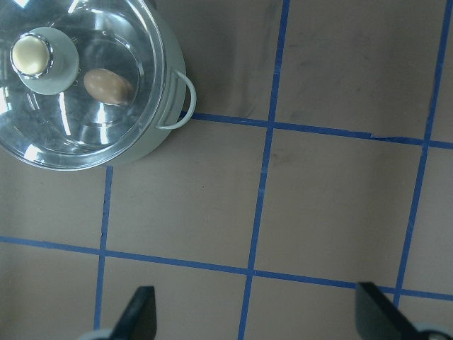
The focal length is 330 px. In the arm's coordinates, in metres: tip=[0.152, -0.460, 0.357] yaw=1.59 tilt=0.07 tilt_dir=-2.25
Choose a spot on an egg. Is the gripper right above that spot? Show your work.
Egg: pixel (104, 85)
Going straight down, the gripper lands at: (248, 195)
Gap right in the picture ≈ -0.181 m
Gap up in the picture ≈ 0.157 m
Picture right, in the arm's axes = (cos(yaw), sin(yaw)) = (cos(1.59), sin(1.59)) = (-0.019, 1.000)
Picture up, in the arm's axes = (-sin(yaw), cos(yaw)) = (-1.000, -0.019)
Move = gap right * picture right + gap up * picture up = -0.181 * (-0.019, 1.000) + 0.157 * (-1.000, -0.019) = (-0.154, -0.184) m
Target = tip + move = (0.152, -0.460) + (-0.154, -0.184) = (-0.002, -0.644) m
Length of the move = sqrt((-0.154)^2 + (-0.184)^2) = 0.240 m
Lined up (within 0.02 m)? 0.240 >= 0.02, so no
